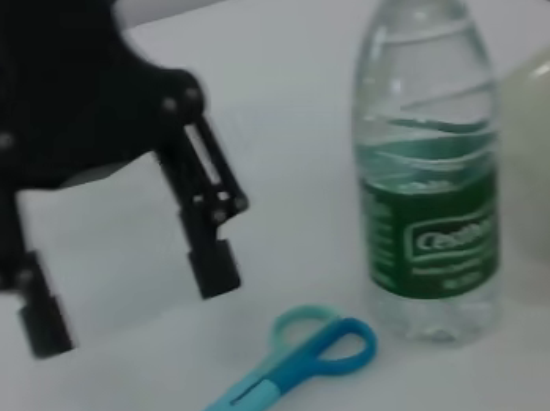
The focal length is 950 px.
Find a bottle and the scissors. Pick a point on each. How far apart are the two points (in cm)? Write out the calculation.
Bottle: pixel (424, 104), depth ~ 34.9 cm
Scissors: pixel (290, 364), depth ~ 41.3 cm
Gap across the image ~ 11.4 cm
Depth gap = 41.3 - 34.9 = 6.4 cm
Straight-line distance = sqrt(gap across the image**2 + depth gap**2) = sqrt(11.4**2 + 6.4**2) = 13.1 cm
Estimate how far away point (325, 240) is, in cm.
50.6
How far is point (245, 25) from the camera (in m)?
0.795
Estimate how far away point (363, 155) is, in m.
0.370
